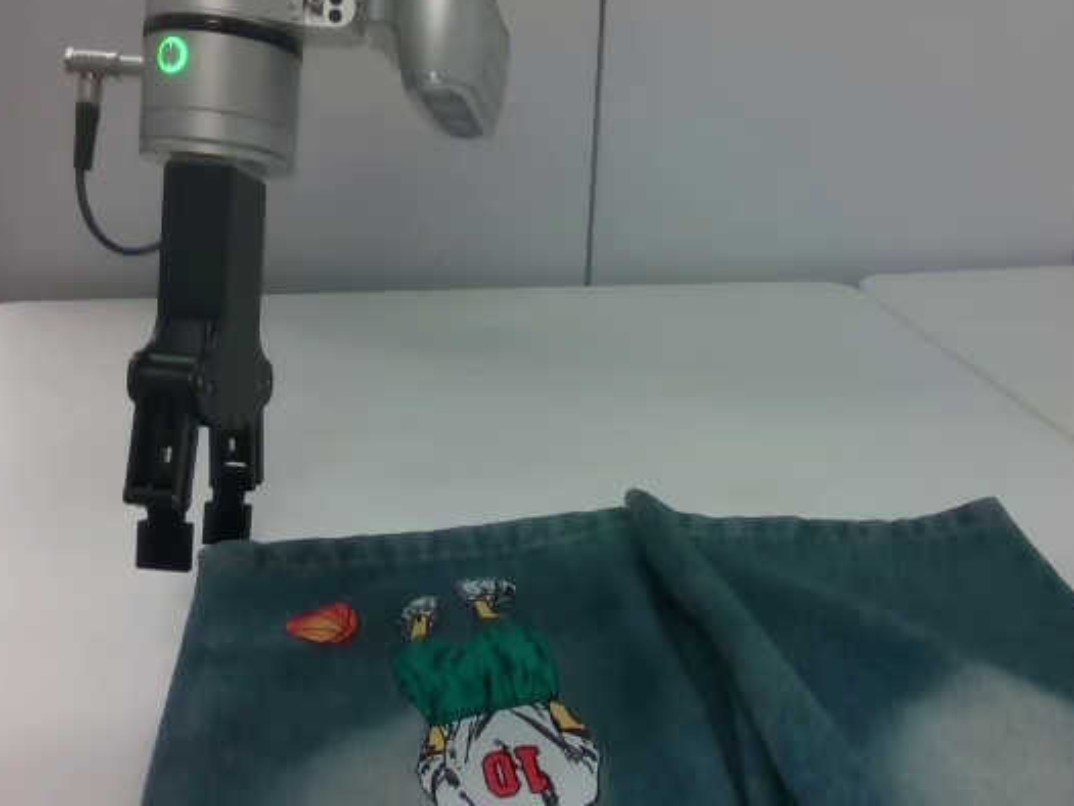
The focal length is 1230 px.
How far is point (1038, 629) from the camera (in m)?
0.49
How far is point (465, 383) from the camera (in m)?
0.69
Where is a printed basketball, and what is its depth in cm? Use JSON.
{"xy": [324, 618], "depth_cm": 47.6}
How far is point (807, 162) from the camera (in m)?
0.85
